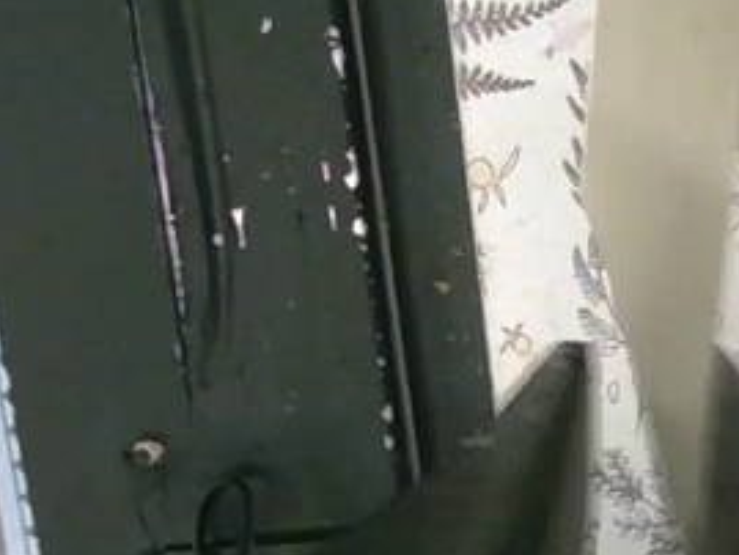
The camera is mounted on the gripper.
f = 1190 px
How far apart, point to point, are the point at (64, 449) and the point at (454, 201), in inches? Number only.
5.7
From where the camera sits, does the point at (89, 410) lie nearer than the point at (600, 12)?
nope
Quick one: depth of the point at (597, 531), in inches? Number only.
14.1
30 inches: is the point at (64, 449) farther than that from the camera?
nope
